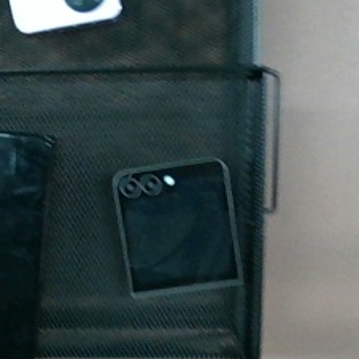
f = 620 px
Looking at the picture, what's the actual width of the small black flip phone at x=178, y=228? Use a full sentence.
To fit around the small black flip phone at x=178, y=228, the fingers should spread 71 mm.
